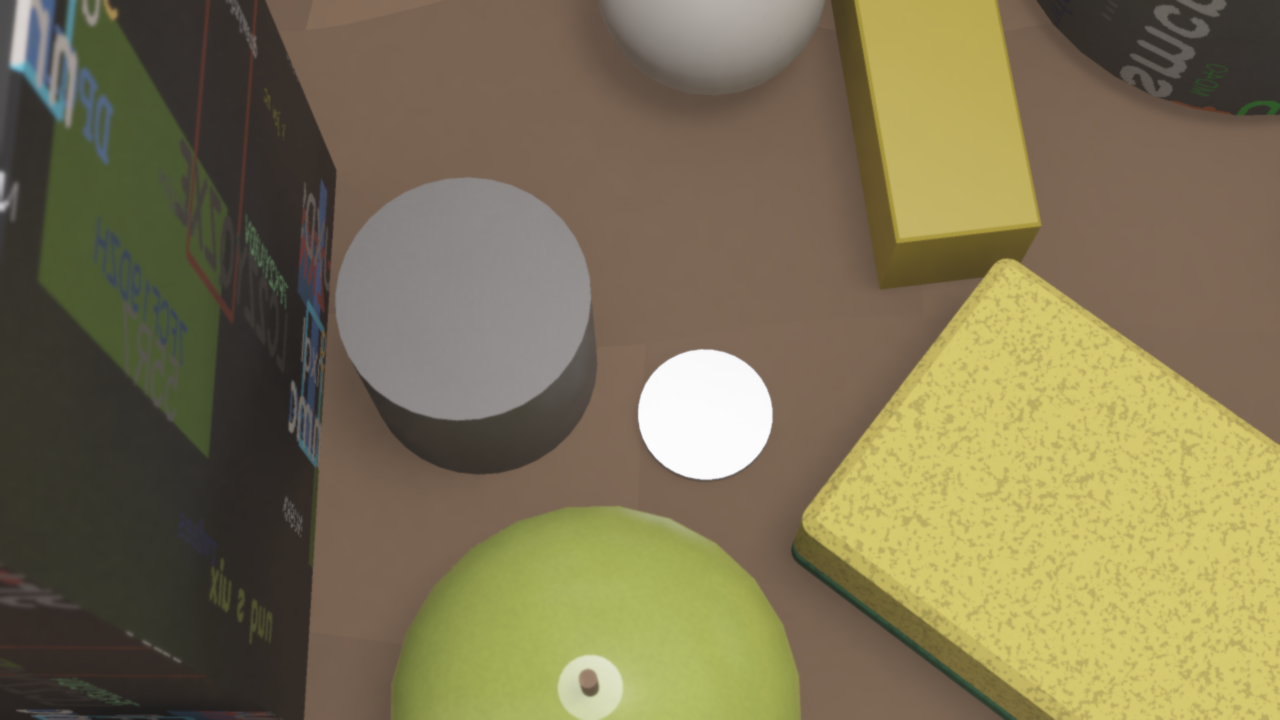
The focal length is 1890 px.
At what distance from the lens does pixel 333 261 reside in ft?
1.084

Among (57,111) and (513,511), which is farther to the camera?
(513,511)

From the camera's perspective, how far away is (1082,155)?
1.100 feet

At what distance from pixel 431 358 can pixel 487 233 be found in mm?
22

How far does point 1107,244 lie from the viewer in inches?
13.01

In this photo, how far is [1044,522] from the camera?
28.8 cm

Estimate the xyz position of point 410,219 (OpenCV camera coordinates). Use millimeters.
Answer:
(-36, -22, 294)

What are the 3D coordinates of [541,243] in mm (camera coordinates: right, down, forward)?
(-15, -18, 293)

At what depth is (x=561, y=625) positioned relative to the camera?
0.843ft

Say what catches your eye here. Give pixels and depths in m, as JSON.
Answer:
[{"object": "cylinder", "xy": [470, 324], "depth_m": 0.289}]

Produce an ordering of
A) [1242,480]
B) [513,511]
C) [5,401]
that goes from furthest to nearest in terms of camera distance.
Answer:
[513,511] > [1242,480] > [5,401]

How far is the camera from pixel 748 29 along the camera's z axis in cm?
30.8

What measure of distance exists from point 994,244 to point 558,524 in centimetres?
9.2

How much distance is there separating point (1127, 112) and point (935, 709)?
0.113 m

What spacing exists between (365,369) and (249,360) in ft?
0.087

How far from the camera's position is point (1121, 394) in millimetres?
294

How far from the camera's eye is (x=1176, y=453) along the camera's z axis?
0.291 metres

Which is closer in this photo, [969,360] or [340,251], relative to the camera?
[969,360]
